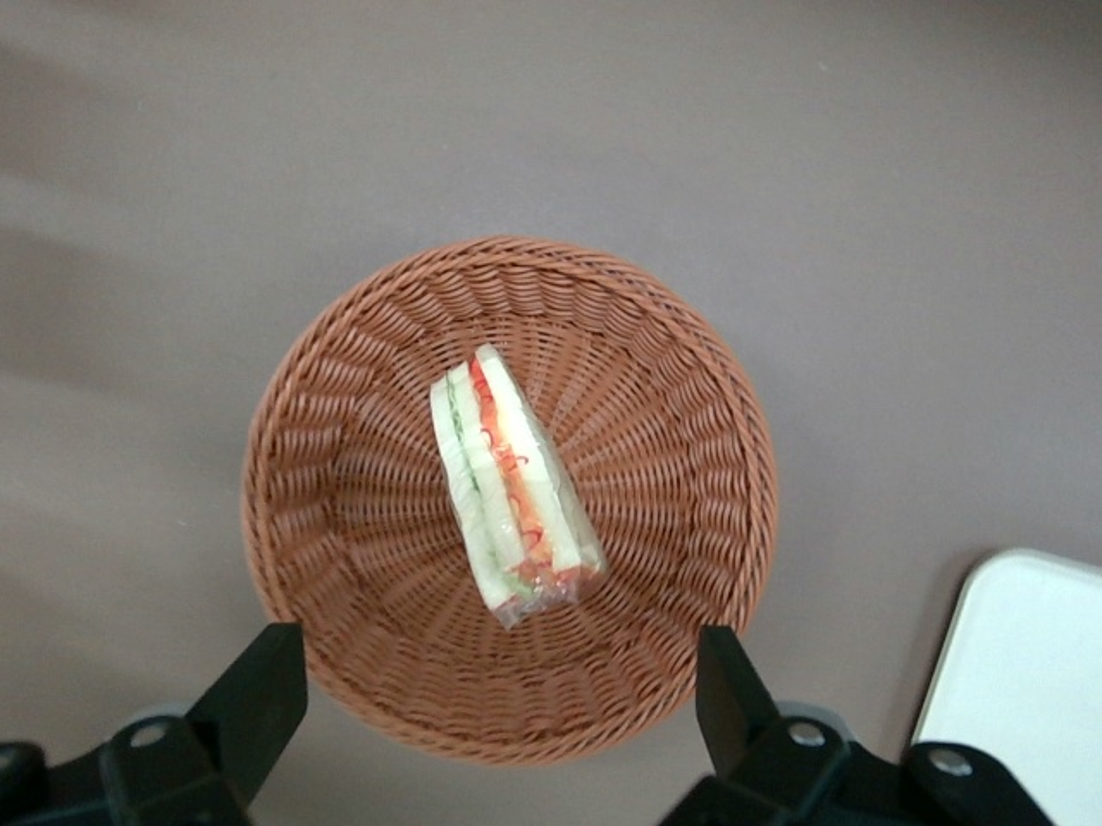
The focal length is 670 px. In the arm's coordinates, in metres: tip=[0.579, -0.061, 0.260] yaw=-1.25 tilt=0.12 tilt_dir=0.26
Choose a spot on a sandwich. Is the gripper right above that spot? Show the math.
Sandwich: at (512, 491)
Spot straight below the gripper: (525, 523)
Offset right in the picture ≈ -0.006 m
Offset up in the picture ≈ 0.013 m
Picture right, in the arm's axes = (cos(yaw), sin(yaw)) = (cos(-1.25), sin(-1.25)) = (0.315, -0.949)
Picture up, in the arm's axes = (-sin(yaw), cos(yaw)) = (0.949, 0.315)
Move = offset right × picture right + offset up × picture up = -0.006 × (0.315, -0.949) + 0.013 × (0.949, 0.315) = (0.010, 0.010) m
Goal = tip + move = (0.579, -0.061) + (0.010, 0.010) = (0.589, -0.051) m
Length of the move = √(0.010² + 0.010²) = 0.014 m
Lined up (within 0.02 m)? 0.014 < 0.02, so yes
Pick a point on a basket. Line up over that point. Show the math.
Basket: at (346, 518)
Spot straight below the gripper: (525, 523)
Offset right in the picture ≈ -0.113 m
Offset up in the picture ≈ -0.017 m
Picture right, in the arm's axes = (cos(yaw), sin(yaw)) = (cos(-1.25), sin(-1.25)) = (0.315, -0.949)
Picture up, in the arm's axes = (-sin(yaw), cos(yaw)) = (0.949, 0.315)
Move = offset right × picture right + offset up × picture up = -0.113 × (0.315, -0.949) + (-0.017) × (0.949, 0.315) = (-0.052, 0.102) m
Goal = tip + move = (0.579, -0.061) + (-0.052, 0.102) = (0.527, 0.041) m
Length of the move = √((-0.052)² + 0.102²) = 0.114 m
Lined up before moving (within 0.02 m)? 0.114 ≥ 0.02, so no
